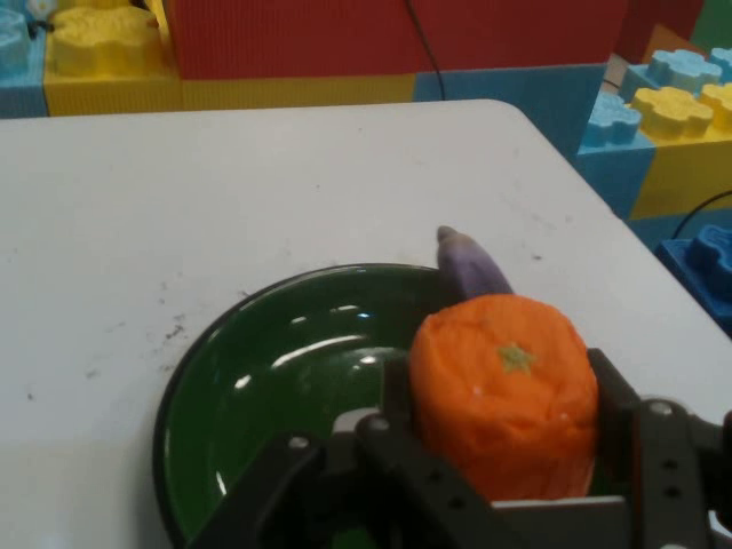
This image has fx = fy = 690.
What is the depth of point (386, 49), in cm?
89.6
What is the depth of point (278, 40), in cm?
84.9
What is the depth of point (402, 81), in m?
0.93
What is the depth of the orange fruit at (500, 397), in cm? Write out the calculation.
Physical size ≈ 4.2 cm
Edges: (414, 400), (598, 394)
Size in the image = √((598 - 414)² + (400 - 394)²) = 184 px
Distance from the camera = focal length × physical size / size in the image = 690 × 4.2 / 184 = 15.8 cm
